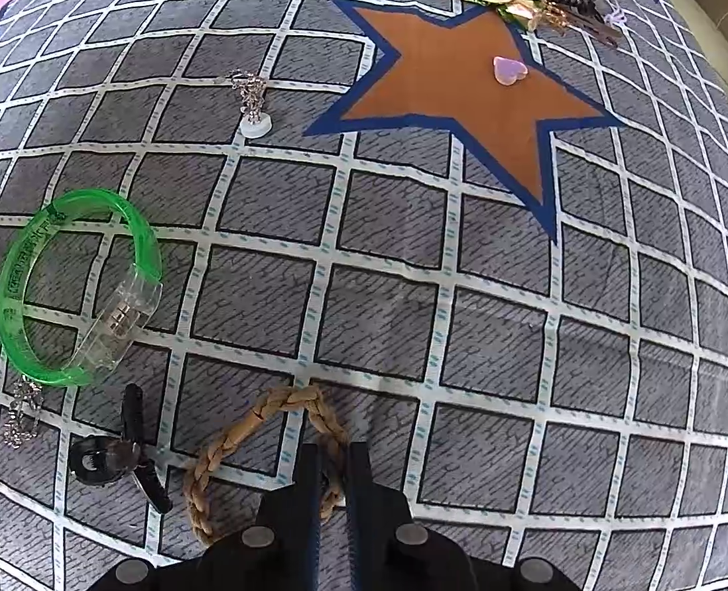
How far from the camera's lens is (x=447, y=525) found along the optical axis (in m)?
0.117

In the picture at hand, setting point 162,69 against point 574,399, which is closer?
point 574,399

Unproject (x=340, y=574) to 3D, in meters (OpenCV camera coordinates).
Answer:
(-0.006, 0.090, 0.110)

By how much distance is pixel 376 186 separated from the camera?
14.5cm

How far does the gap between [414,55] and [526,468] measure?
18.0 cm

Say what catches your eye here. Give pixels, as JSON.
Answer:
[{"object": "braided bracelet", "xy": [268, 453]}]

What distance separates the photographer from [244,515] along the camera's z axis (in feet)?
0.370

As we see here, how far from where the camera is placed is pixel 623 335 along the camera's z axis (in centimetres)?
14.2

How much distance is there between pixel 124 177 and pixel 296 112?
0.240 feet

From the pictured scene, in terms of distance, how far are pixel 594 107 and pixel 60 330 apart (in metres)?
0.264

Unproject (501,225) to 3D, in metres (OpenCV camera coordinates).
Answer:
(0.052, -0.027, 0.147)

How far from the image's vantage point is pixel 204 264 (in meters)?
0.132

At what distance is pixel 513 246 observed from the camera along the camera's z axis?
0.145 meters

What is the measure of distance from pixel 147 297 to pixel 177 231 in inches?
1.08

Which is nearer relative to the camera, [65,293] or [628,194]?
[65,293]

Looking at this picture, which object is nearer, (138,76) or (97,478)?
(97,478)

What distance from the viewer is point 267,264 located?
13.4 cm

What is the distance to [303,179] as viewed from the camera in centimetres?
14.3
